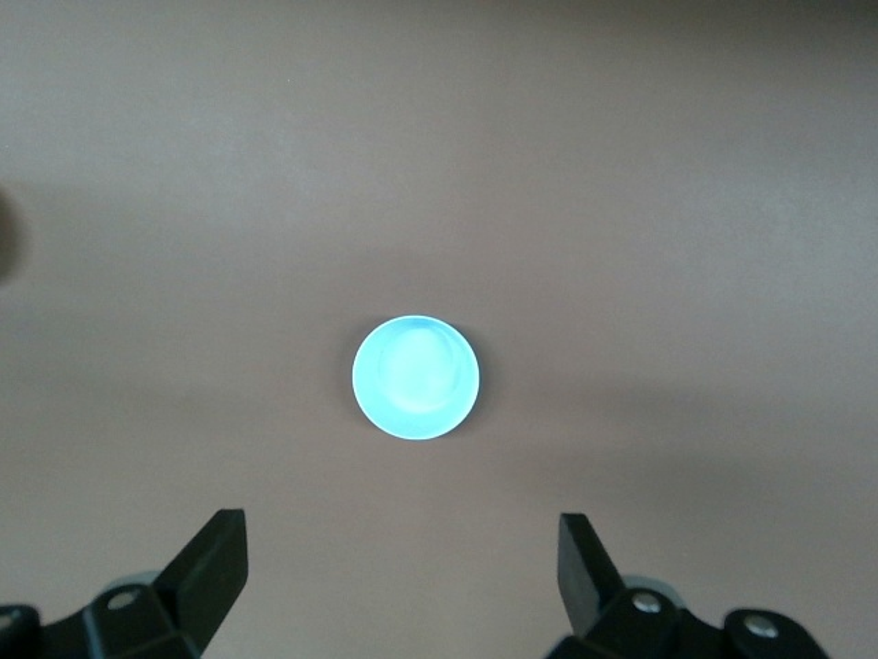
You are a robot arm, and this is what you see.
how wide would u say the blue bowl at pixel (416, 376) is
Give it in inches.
5.0
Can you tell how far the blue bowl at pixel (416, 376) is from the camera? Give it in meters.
0.541
